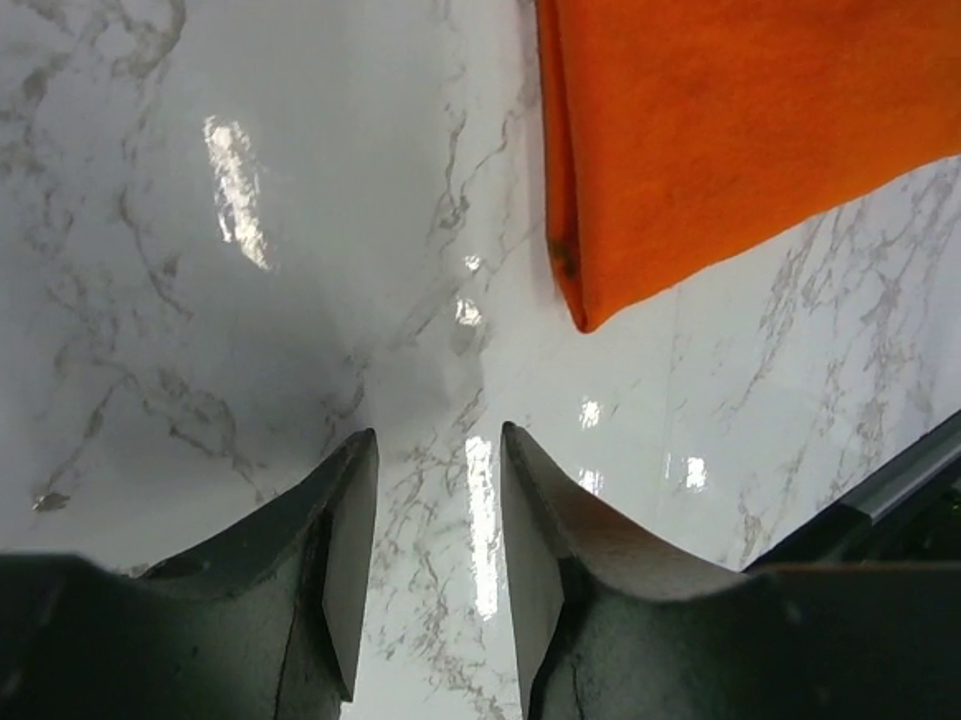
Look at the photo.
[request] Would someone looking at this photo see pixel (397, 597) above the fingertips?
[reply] Nope.
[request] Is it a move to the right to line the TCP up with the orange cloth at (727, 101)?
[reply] Yep.
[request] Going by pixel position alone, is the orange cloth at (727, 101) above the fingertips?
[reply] Yep.
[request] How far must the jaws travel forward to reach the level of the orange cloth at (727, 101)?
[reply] 7.0 centimeters.
